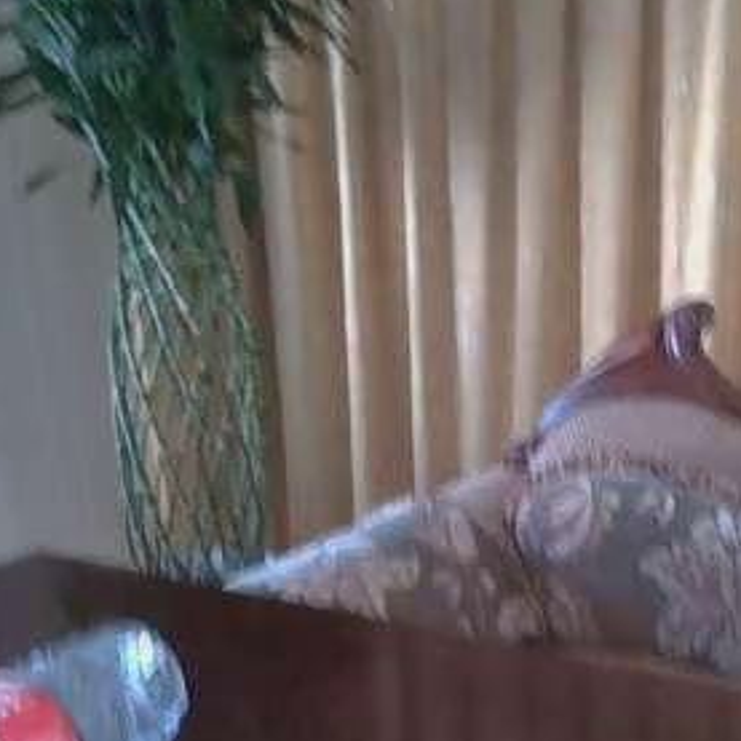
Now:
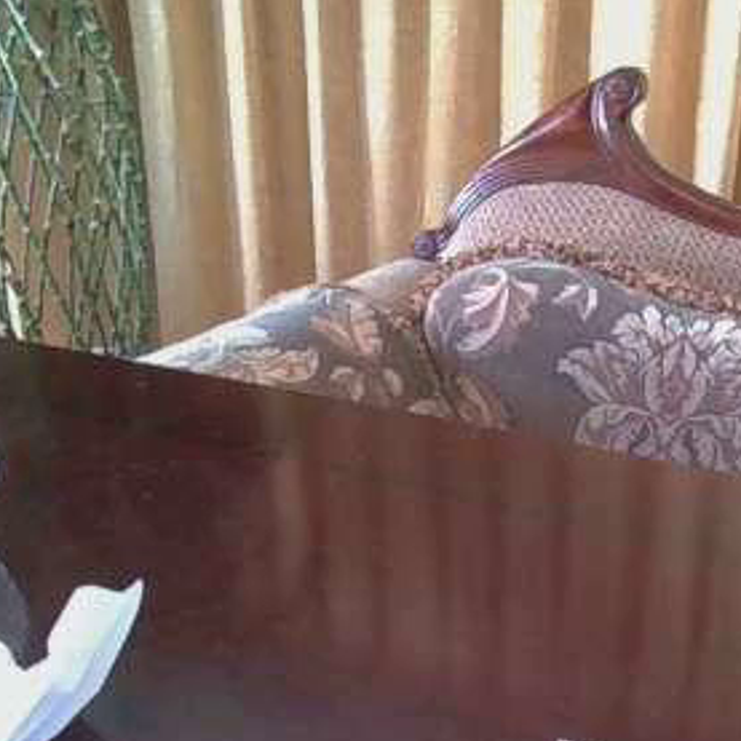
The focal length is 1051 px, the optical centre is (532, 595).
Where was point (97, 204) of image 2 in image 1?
[224, 428]
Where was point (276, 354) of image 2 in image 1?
[383, 563]
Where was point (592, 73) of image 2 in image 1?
[663, 300]
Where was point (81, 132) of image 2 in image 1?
[214, 368]
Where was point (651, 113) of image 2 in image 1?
[719, 334]
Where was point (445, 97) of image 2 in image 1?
[532, 323]
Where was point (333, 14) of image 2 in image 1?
[433, 257]
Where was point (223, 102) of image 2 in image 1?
[334, 333]
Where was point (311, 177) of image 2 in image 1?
[412, 394]
